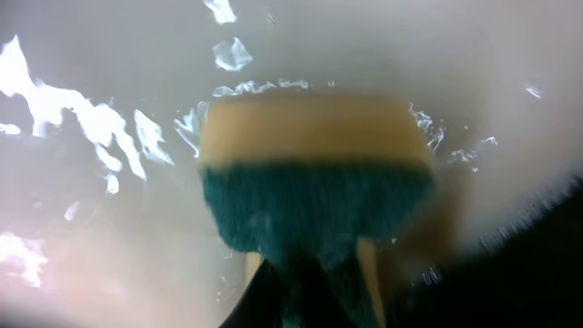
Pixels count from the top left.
Camera-to-surface at <168, 292> range?
11.8 cm
Camera-to-surface at <110, 139> range?
8.9 cm
Camera-to-surface at <165, 117> range?
8.6 cm
